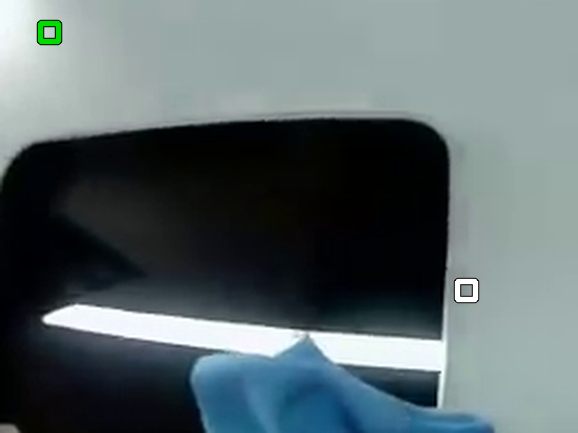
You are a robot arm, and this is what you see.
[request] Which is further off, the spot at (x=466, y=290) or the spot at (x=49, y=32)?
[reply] spot at (x=49, y=32)
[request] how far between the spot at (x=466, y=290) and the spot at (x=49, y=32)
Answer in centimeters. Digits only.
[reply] 33.6
